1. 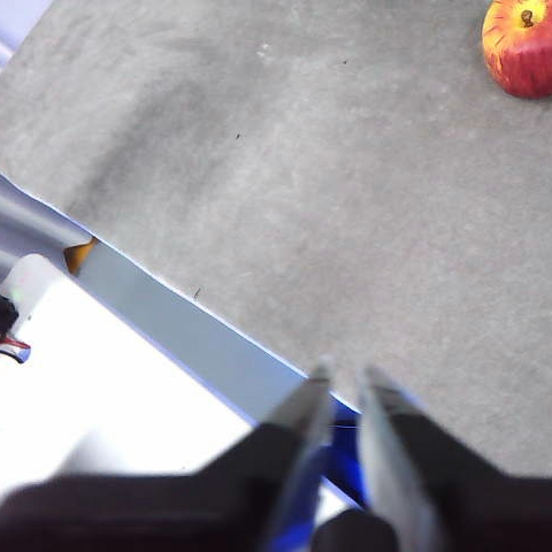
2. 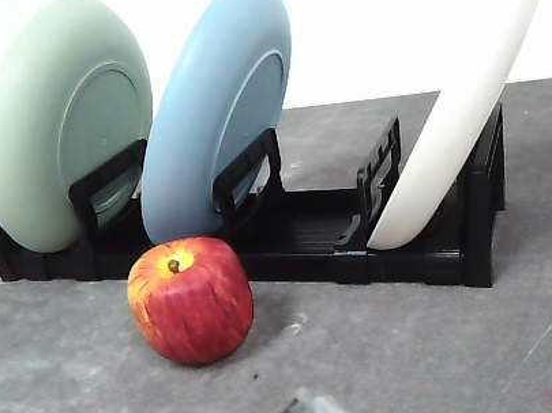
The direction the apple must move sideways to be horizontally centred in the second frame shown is right.
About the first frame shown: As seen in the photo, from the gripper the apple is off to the right.
